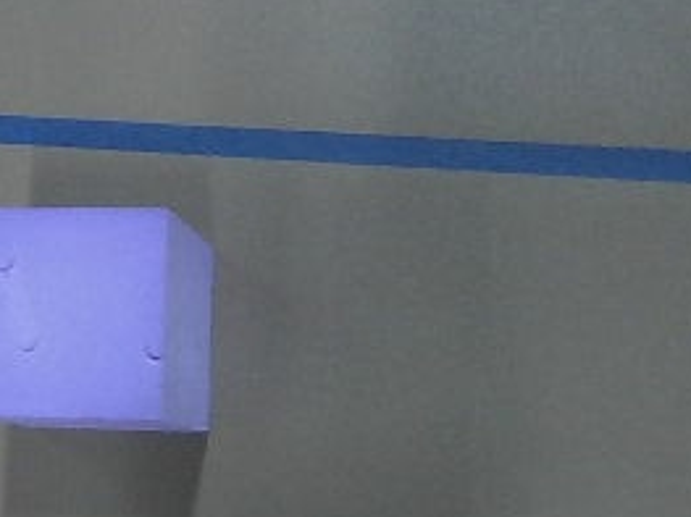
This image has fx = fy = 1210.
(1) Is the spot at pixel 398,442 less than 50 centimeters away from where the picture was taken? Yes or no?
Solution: yes
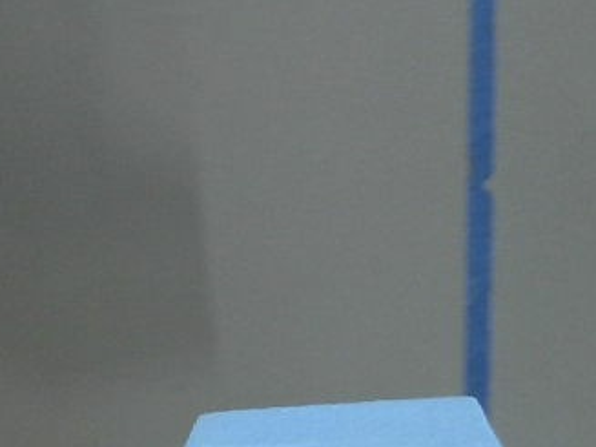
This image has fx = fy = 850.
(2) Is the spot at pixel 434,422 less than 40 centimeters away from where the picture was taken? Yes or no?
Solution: yes
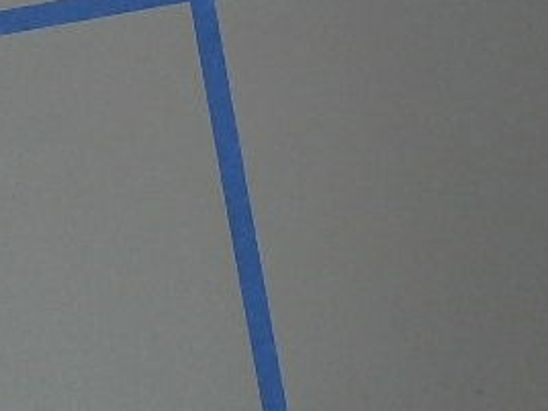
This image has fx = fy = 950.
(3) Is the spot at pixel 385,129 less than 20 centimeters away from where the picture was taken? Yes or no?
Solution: no
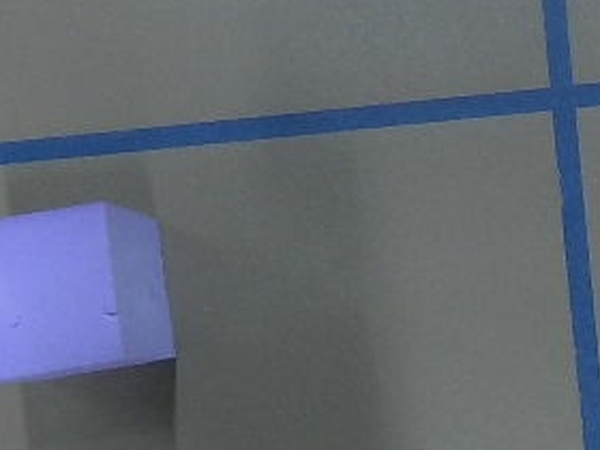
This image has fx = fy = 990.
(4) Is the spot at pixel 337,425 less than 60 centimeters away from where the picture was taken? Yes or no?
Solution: yes
